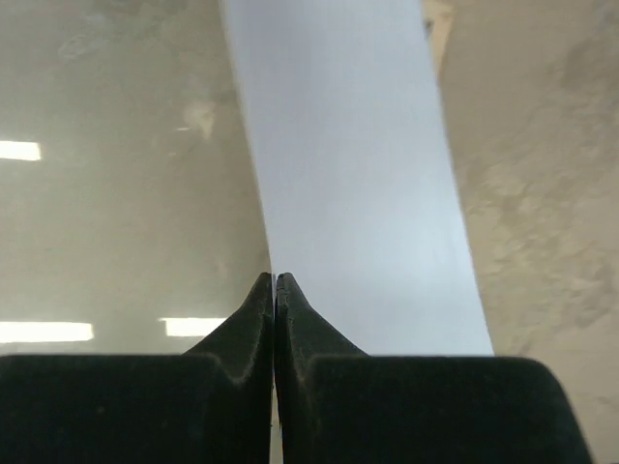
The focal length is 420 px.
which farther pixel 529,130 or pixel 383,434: pixel 529,130
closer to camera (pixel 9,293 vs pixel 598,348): pixel 9,293
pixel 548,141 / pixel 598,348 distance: 22.4 cm
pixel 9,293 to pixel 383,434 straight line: 32.6 cm
